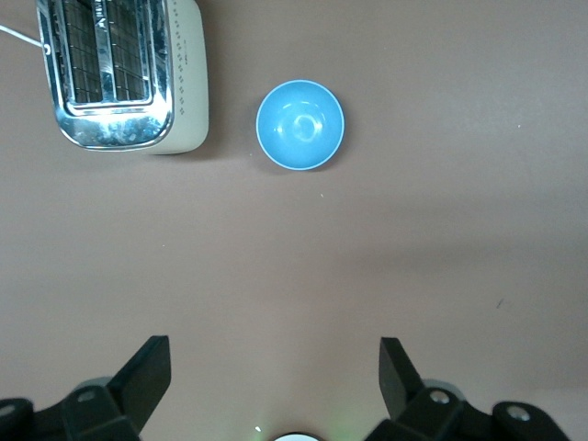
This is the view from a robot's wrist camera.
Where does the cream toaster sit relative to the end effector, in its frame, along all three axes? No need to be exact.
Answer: Left: 20 centimeters, then up: 22 centimeters, then forward: 29 centimeters.
